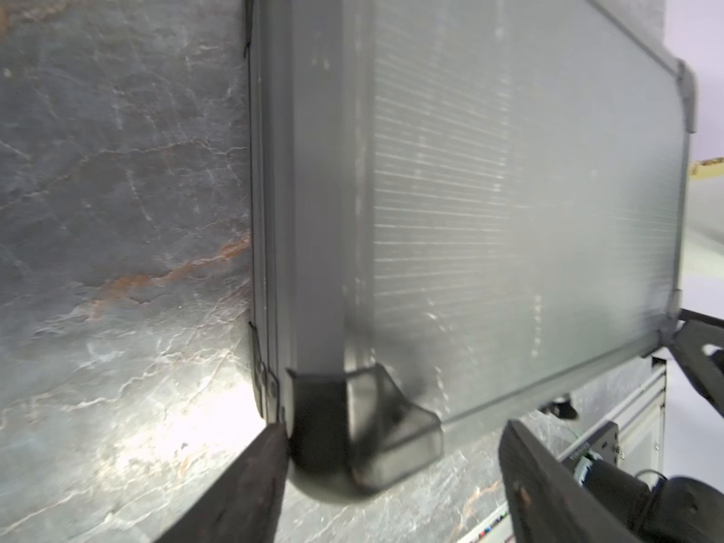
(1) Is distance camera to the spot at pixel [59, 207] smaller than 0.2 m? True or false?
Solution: true
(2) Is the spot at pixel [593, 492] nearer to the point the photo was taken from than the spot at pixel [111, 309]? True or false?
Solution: false
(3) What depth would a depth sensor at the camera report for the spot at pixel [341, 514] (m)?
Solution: about 0.210 m
